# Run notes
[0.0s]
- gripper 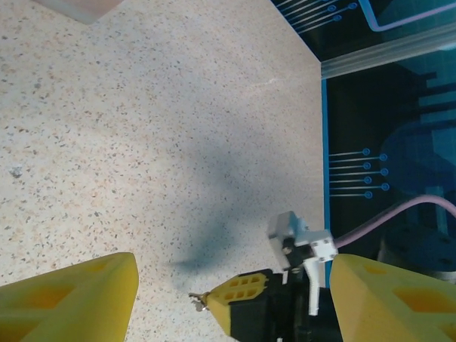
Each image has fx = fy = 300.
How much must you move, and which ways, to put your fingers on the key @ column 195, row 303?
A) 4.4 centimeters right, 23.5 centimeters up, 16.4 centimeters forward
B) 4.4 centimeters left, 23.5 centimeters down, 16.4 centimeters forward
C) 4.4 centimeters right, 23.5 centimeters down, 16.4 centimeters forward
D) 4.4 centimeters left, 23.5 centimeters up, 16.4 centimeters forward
B
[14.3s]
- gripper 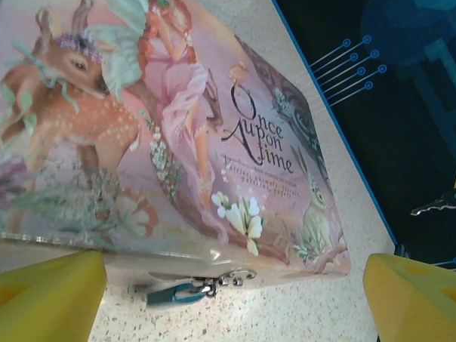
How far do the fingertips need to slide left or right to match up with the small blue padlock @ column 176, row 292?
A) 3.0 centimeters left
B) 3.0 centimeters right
A
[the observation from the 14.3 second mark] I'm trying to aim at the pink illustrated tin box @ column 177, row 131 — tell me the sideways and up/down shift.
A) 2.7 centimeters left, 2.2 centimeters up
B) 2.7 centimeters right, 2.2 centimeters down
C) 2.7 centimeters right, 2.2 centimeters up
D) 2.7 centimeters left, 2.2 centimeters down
A
